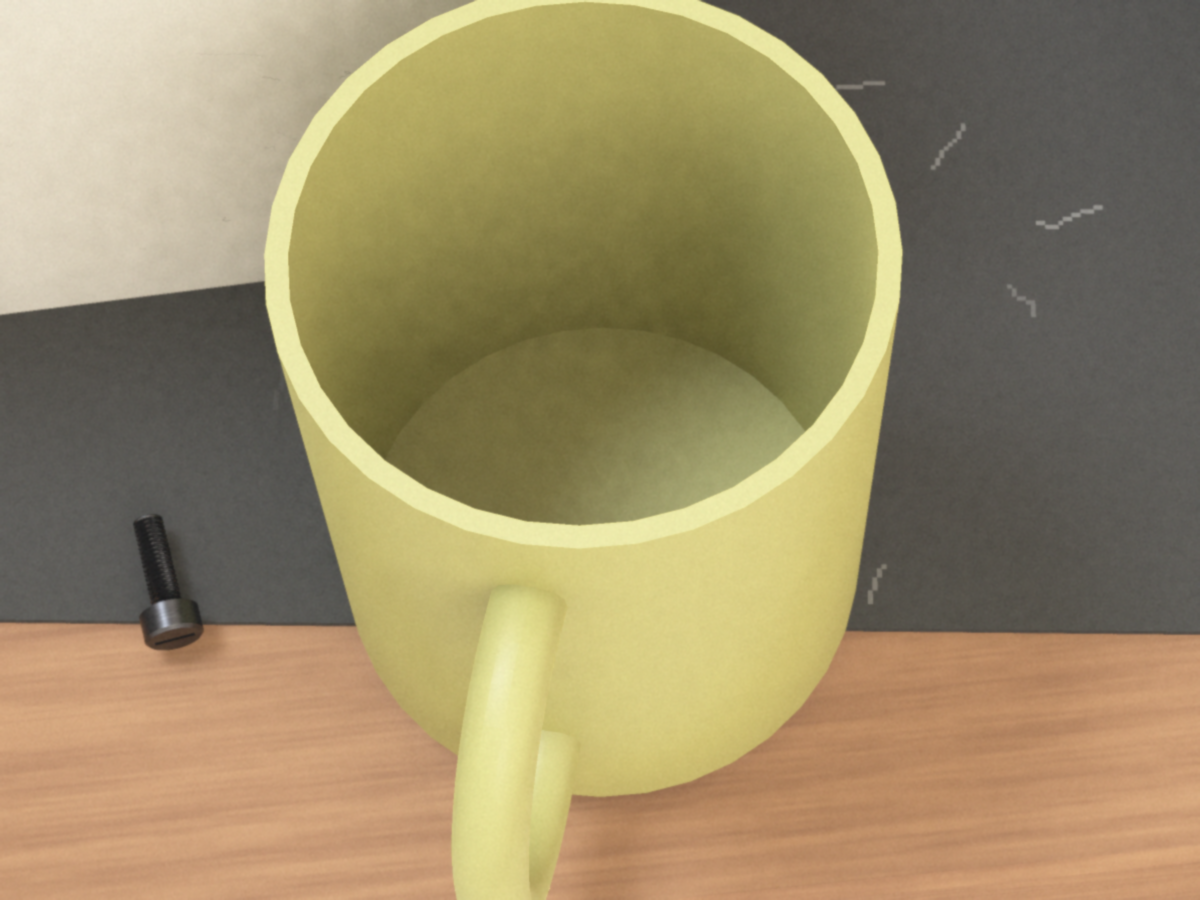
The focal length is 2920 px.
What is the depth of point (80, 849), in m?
0.451
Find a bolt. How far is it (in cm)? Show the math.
Position in the image: (167, 607)
Edge pixels: (146, 515), (177, 648)
Span in pixels = √((177 - 146)² + (648 - 515)²) = 137 px
Physical span ≈ 2.2 cm
Depth = focal length · physical span / span in pixels = 2920 · 2.2 / 137 = 46.9 cm
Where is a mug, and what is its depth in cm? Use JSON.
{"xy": [581, 367], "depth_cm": 47.6}
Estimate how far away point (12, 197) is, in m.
0.453
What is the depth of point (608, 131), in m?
0.421
